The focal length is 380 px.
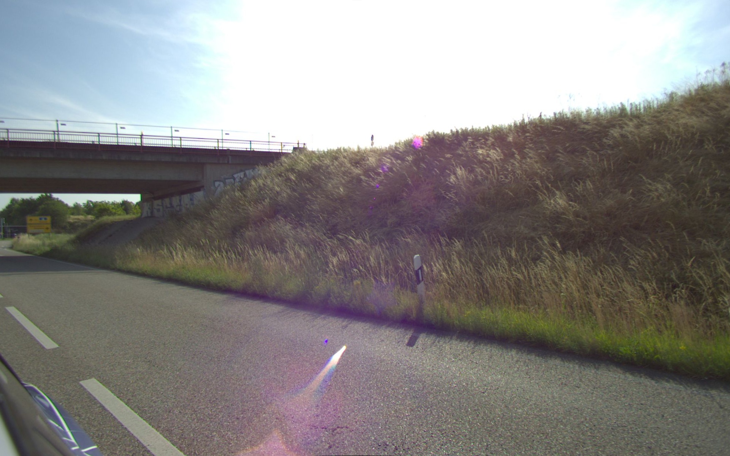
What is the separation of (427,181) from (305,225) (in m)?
4.87

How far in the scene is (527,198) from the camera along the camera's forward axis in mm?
10675

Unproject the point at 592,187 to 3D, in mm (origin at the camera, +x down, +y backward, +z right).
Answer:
(-1006, -9936, 6101)

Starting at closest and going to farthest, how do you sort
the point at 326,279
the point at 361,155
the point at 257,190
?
the point at 326,279, the point at 361,155, the point at 257,190

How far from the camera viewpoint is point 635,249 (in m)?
7.61

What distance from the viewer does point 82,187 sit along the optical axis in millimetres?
30344

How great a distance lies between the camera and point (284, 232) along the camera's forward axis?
47.6 feet

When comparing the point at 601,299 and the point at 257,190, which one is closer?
the point at 601,299

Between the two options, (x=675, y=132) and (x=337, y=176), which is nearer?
(x=675, y=132)

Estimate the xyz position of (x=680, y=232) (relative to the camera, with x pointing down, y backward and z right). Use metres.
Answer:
(0.11, -7.34, 6.20)

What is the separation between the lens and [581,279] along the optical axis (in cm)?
687

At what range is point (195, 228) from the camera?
825 inches

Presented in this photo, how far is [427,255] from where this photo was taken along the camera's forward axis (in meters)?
9.56

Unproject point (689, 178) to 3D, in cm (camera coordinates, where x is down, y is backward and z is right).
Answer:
(-105, -861, 750)

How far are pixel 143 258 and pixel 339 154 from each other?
11.6 meters

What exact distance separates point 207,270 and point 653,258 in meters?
11.2

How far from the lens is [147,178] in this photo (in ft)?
90.4

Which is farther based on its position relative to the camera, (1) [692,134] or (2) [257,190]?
(2) [257,190]

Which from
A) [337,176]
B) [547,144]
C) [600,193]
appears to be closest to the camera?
[600,193]

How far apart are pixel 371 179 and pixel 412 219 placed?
520cm

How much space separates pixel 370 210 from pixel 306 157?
12.1 meters

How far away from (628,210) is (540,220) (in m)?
1.81

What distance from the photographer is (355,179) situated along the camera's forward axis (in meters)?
17.3
